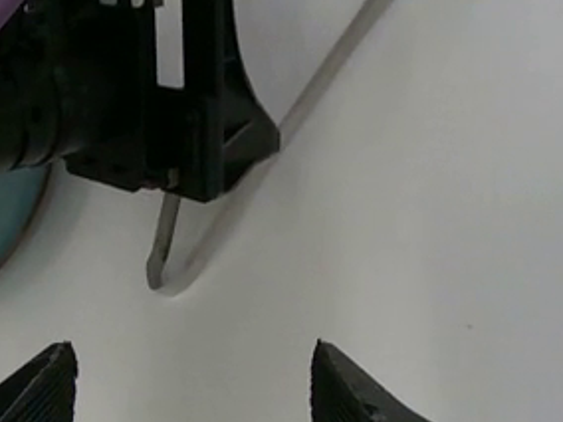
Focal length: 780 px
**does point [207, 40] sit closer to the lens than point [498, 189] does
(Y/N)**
Y

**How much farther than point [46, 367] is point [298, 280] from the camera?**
About 300 millimeters

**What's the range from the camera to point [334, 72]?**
About 454 millimeters

